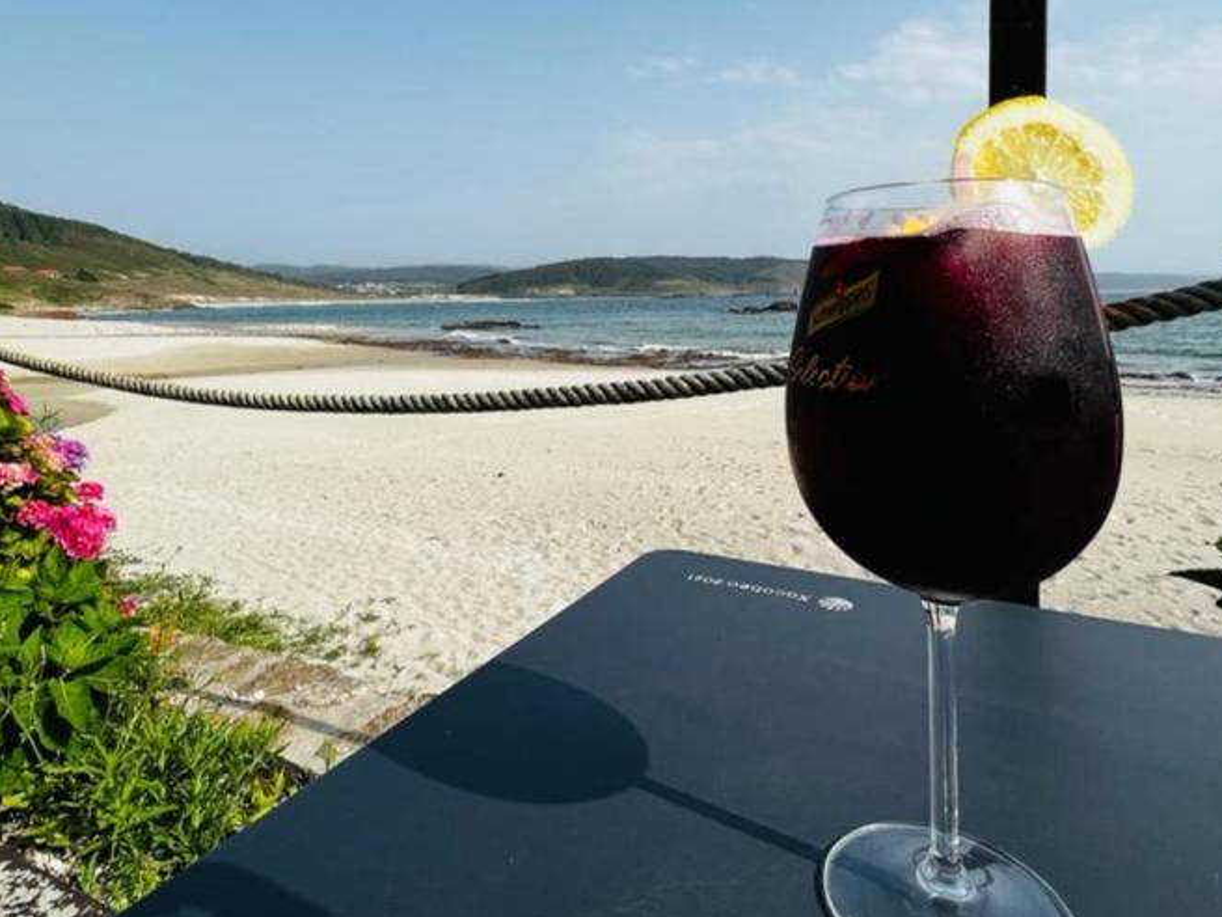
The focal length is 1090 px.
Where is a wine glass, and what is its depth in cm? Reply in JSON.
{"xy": [952, 519], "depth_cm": 25.7}
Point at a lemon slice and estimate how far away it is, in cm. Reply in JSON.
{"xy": [1051, 159], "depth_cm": 34.2}
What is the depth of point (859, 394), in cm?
26.3
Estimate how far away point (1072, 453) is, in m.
0.258
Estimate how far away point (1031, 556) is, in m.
0.262
